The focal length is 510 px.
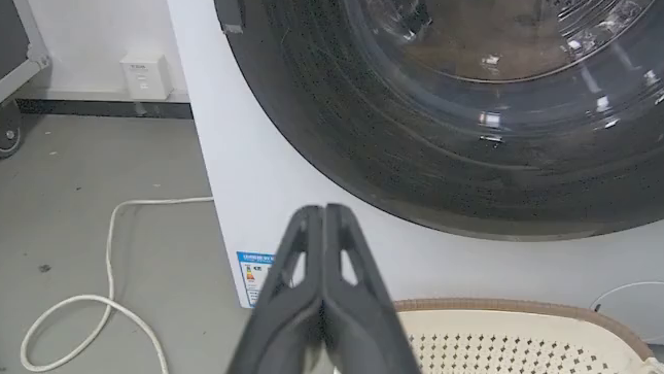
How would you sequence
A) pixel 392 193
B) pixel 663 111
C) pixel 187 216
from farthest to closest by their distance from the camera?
pixel 187 216
pixel 392 193
pixel 663 111

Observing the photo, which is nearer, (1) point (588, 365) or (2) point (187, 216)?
(1) point (588, 365)

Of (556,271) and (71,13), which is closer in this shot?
(556,271)

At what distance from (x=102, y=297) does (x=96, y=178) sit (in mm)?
344

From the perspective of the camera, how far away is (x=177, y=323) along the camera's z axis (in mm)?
724

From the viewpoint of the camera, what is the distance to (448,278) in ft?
1.949

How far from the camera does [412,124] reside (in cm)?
46.0

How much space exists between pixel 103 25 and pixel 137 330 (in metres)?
0.712

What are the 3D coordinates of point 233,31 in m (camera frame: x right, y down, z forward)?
(-0.082, -0.127, 0.413)

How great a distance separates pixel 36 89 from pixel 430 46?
3.702 ft

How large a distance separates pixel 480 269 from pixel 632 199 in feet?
0.632

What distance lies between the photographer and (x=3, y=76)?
103.4 centimetres

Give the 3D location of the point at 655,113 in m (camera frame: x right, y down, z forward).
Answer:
(0.260, -0.059, 0.402)

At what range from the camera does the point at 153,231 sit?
0.889m

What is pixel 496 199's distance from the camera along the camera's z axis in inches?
18.08

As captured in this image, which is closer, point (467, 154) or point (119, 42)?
point (467, 154)

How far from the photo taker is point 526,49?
0.442 m

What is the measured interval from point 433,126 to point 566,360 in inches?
12.13

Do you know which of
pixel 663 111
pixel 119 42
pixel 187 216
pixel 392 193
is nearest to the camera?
pixel 663 111

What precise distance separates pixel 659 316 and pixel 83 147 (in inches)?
44.29

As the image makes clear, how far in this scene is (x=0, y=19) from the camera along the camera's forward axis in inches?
39.84

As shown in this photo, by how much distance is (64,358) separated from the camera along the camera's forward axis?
690 mm

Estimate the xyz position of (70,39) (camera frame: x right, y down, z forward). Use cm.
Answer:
(-59.6, -33.4, 113.1)
